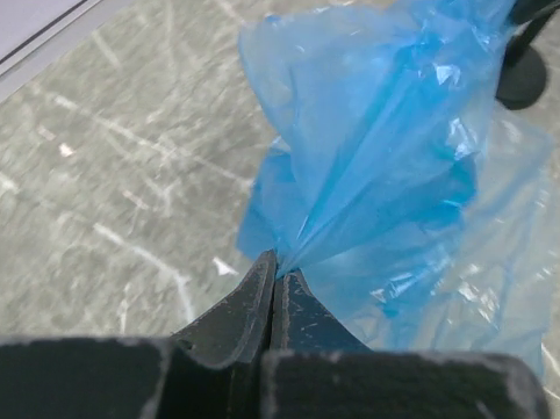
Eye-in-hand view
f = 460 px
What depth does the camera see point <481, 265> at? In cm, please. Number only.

42.9

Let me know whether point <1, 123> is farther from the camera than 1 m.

no

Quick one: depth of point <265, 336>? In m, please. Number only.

0.087

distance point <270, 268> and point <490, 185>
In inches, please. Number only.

16.1

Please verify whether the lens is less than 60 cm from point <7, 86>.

yes

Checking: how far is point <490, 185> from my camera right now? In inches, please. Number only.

18.4

